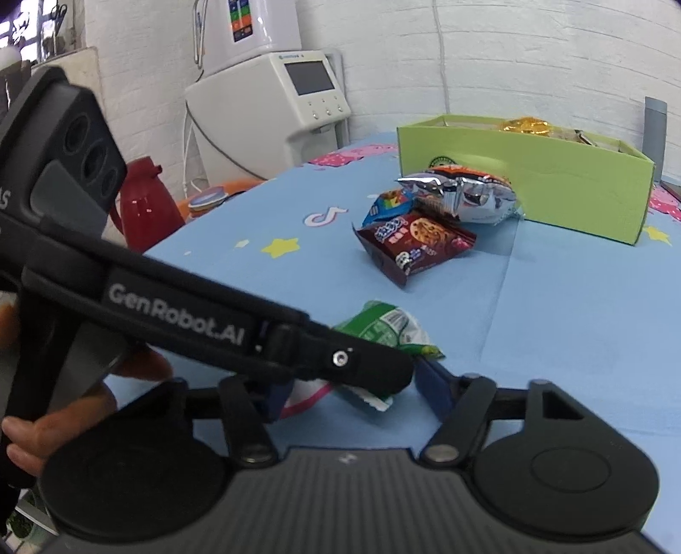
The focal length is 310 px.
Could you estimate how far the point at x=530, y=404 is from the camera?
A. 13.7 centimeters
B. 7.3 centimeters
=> B.
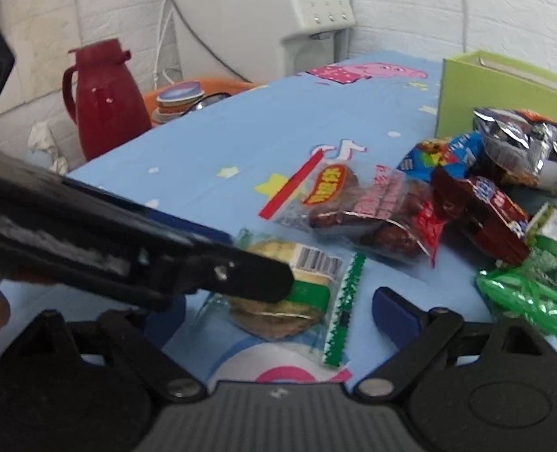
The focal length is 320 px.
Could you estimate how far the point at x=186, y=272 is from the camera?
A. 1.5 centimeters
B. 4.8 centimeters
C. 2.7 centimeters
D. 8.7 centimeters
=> D.
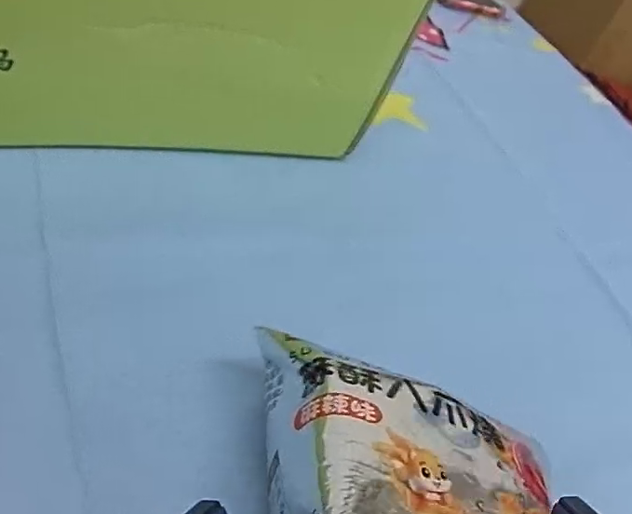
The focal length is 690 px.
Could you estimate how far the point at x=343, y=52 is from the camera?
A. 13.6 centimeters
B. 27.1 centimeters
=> B.
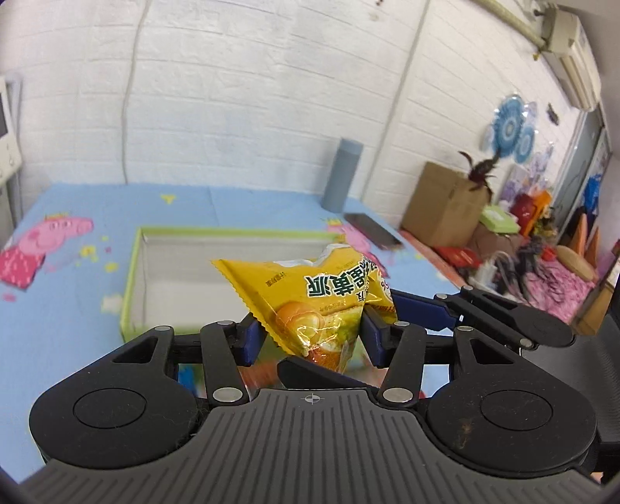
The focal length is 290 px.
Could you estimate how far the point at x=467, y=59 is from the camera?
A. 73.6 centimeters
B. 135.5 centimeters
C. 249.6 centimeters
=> A.
